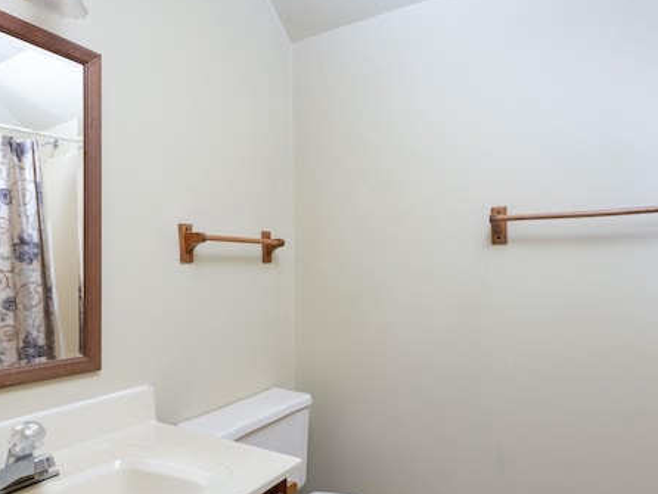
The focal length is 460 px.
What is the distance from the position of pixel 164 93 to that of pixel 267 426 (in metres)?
1.09

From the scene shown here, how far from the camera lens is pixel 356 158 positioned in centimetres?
186

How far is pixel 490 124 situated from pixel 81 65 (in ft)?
4.03

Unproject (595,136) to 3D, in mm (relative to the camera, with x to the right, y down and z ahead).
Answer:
(829, -340, 1430)

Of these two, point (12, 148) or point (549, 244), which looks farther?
point (549, 244)

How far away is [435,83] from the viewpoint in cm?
171

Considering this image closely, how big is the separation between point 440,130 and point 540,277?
0.63 meters

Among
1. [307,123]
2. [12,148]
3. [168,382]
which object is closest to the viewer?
[12,148]

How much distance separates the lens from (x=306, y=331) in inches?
76.7

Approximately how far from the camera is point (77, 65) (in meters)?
1.23

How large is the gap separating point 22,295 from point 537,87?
1590mm

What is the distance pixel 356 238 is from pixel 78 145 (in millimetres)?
987

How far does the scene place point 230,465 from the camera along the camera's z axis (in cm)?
99

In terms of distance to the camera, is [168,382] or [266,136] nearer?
[168,382]

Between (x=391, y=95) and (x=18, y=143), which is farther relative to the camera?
(x=391, y=95)

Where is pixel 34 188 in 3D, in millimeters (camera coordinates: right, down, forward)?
(-693, -135, 1145)

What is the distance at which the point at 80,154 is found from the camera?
1.22 metres

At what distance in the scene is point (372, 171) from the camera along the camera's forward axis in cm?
182

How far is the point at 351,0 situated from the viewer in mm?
1819

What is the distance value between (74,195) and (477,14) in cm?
140

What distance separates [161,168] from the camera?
142 centimetres

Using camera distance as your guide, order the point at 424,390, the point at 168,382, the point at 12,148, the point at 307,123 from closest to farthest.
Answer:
the point at 12,148
the point at 168,382
the point at 424,390
the point at 307,123

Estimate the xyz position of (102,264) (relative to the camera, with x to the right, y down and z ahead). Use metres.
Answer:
(-0.59, 0.05, 1.25)
